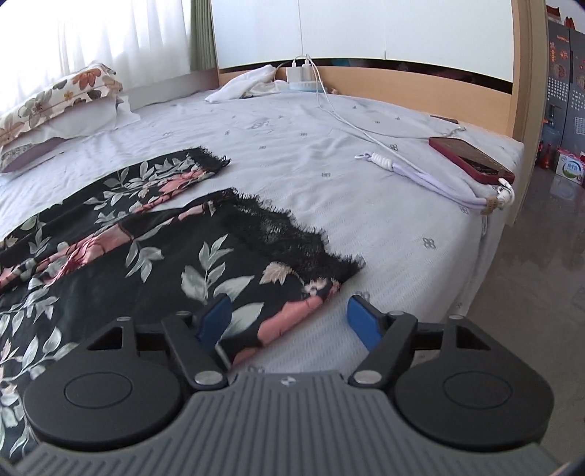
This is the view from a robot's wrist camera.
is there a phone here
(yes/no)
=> Yes.
